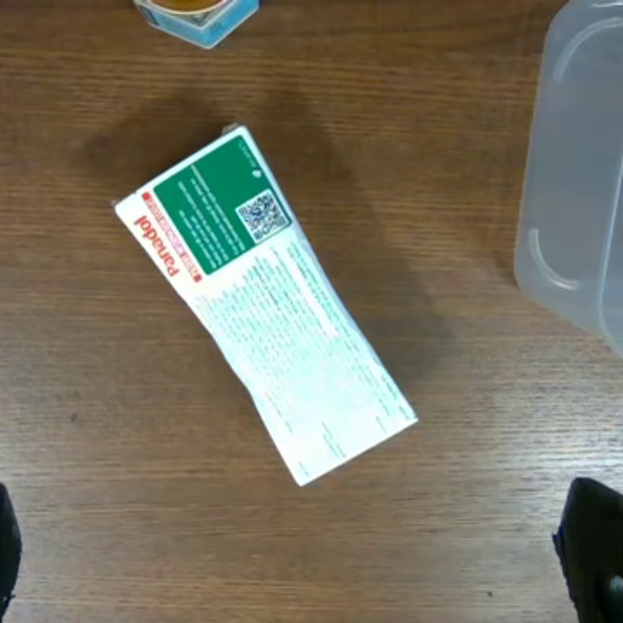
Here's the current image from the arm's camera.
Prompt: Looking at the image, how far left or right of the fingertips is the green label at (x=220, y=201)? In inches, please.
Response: 0.9 inches to the left.

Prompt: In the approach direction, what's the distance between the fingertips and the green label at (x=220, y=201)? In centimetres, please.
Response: 11.2 centimetres.

